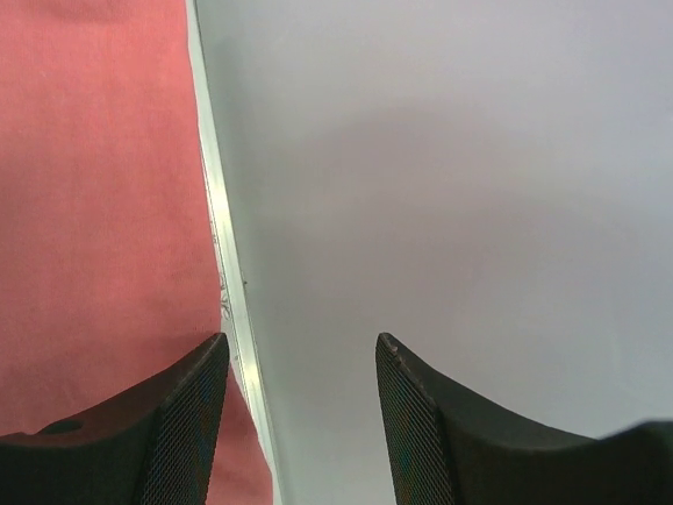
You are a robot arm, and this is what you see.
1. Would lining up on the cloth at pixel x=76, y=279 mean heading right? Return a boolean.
False
